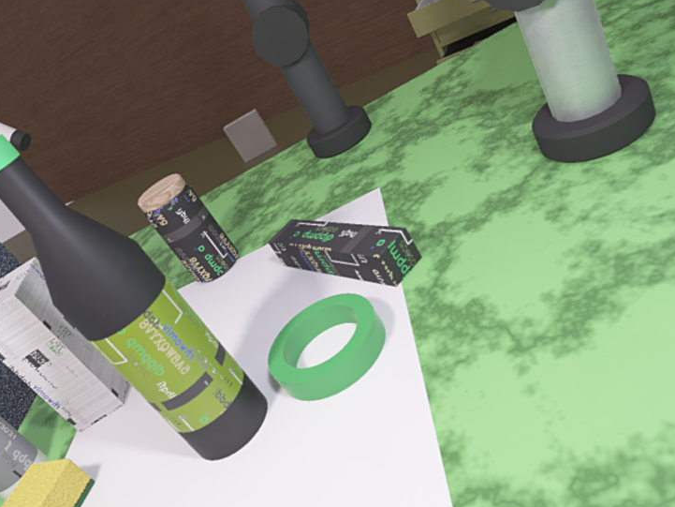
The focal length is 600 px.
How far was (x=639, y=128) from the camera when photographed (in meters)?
0.565

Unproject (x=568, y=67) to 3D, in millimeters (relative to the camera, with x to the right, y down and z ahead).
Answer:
(210, -168, 554)

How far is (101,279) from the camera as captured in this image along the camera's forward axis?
0.422m

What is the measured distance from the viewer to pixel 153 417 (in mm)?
614

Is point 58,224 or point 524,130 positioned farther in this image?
point 524,130

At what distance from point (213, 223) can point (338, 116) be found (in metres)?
0.275

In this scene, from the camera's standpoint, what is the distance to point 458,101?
86.5 cm

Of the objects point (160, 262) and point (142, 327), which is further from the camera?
point (160, 262)

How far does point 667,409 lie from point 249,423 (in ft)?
1.022

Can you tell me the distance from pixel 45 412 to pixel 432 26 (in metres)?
1.767

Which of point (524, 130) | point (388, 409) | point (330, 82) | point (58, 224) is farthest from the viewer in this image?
point (330, 82)

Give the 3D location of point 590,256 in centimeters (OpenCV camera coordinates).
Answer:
(19.9, 0.2, 48.1)

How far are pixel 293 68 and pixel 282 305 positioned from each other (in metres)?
0.399

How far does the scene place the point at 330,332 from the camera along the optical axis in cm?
57.5

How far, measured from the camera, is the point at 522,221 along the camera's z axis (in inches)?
22.11

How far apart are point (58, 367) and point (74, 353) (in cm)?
2.2

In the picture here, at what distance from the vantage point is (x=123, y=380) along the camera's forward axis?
0.692 metres

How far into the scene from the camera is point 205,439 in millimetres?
495

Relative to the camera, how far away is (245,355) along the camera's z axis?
61.8 centimetres

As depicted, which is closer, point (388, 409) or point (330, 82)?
point (388, 409)

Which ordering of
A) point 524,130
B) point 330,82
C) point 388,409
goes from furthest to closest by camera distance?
point 330,82, point 524,130, point 388,409

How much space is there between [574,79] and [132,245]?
416 millimetres

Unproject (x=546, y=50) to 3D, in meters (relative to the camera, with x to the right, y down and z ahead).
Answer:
(0.189, -0.184, 0.553)
